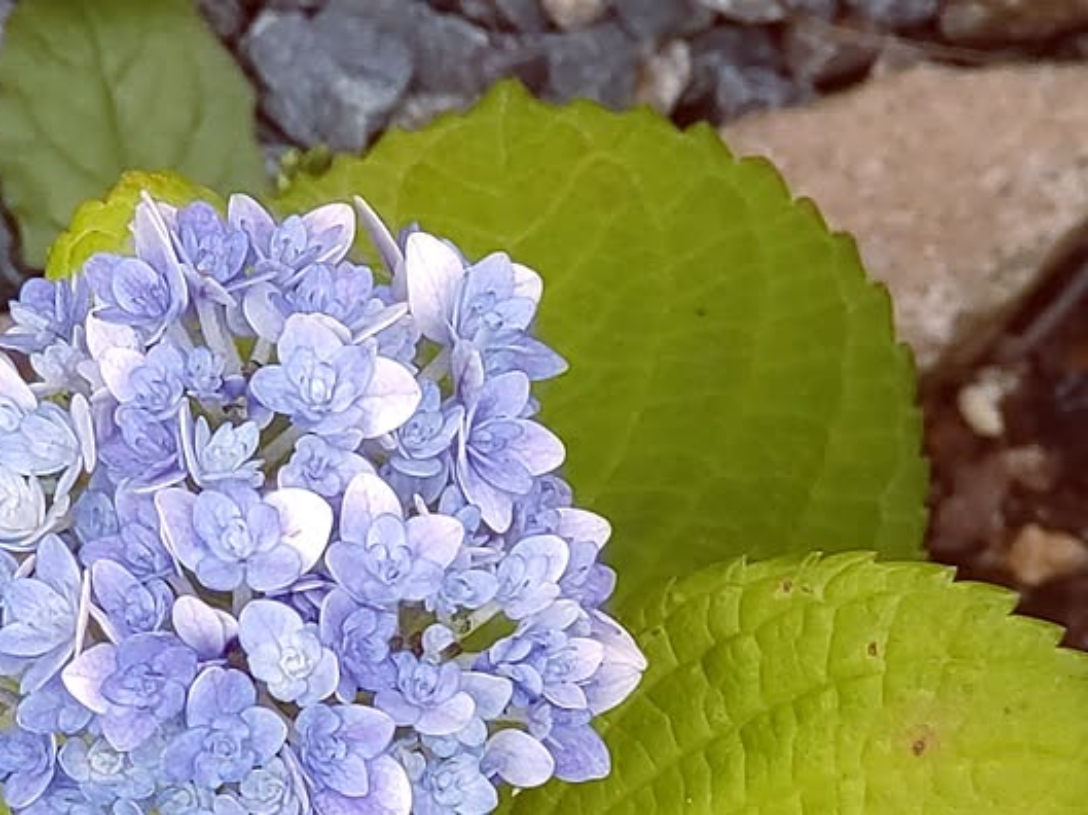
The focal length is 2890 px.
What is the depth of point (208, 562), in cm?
40.0
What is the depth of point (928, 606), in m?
0.462
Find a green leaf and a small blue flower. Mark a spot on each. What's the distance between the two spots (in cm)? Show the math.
Green leaf: pixel (675, 328), depth ≈ 53.3 cm
Small blue flower: pixel (243, 534), depth ≈ 40.1 cm
Offset in the image plane ≈ 8.3 cm
Depth offset = 53.3 − 40.1 = 13.2 cm
Straight-line distance = √(offset in the image plane² + depth offset²) = √(8.3² + 13.2²) = 15.6 cm
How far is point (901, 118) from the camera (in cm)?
64.6
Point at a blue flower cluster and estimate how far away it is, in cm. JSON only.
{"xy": [245, 610], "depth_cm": 39.9}
